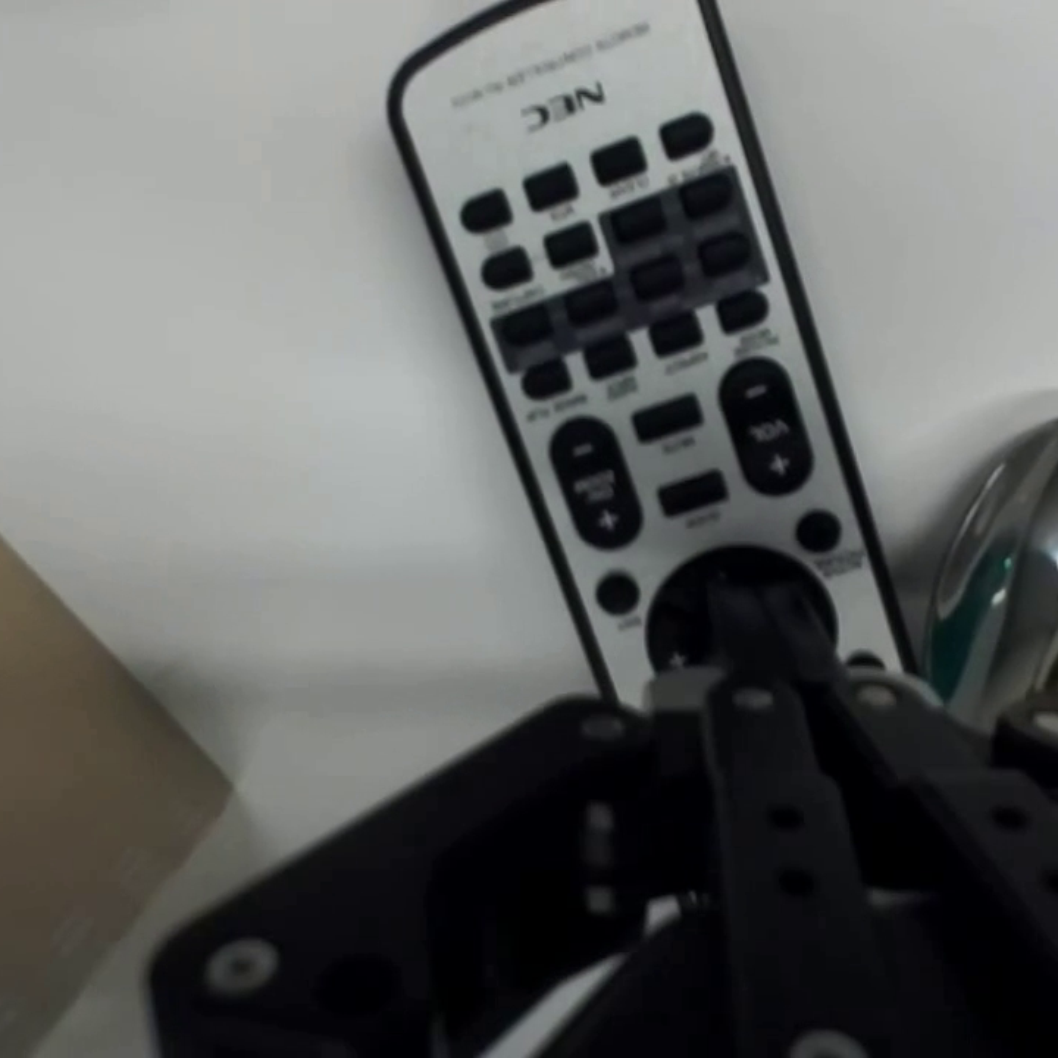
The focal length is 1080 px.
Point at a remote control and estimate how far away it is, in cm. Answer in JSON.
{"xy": [566, 108], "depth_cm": 15.9}
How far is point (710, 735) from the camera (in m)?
0.120
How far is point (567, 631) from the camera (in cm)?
19.8
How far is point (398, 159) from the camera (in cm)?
18.0
